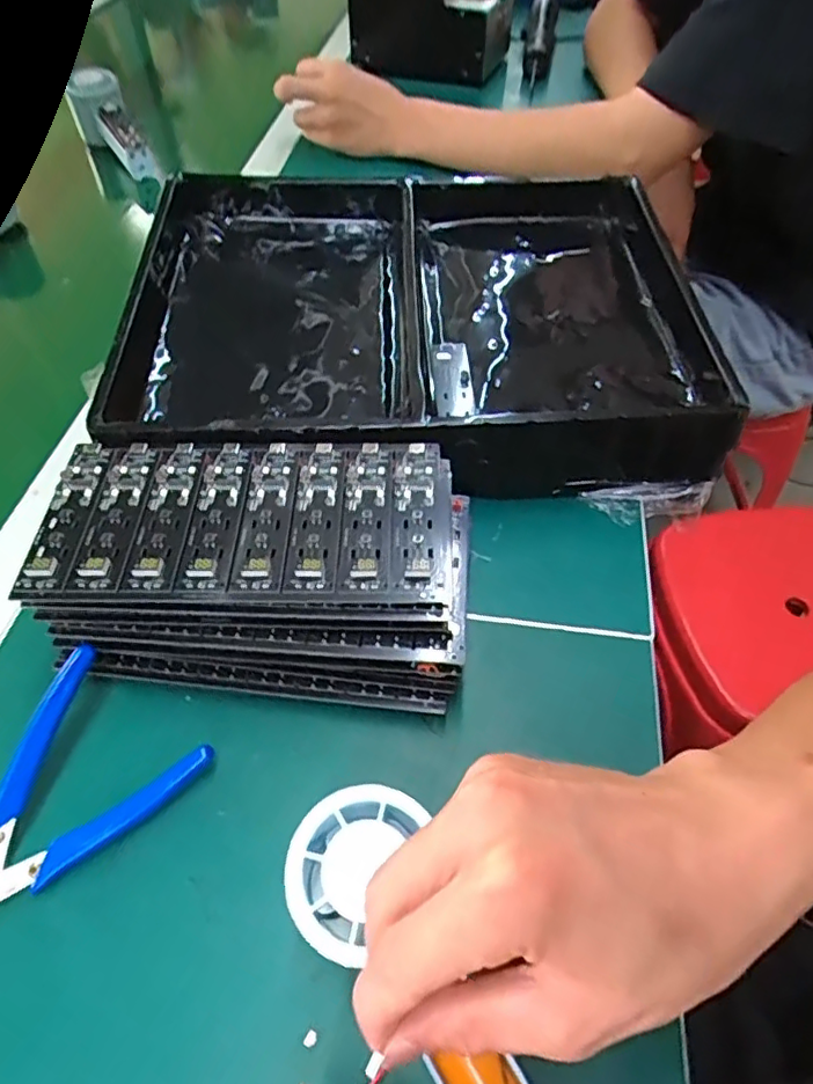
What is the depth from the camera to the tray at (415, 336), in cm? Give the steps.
Edge pixels: (93, 400), (746, 408)
Real size parallel to the image plane ≈ 47.6 cm
Size in the image = √((746 - 93)² + (408 - 400)²) = 653 px
Focal length ≈ 650 px
Distance from the camera = focal length · real size / size in the image = 650 · 47.6 / 653 = 47.4 cm
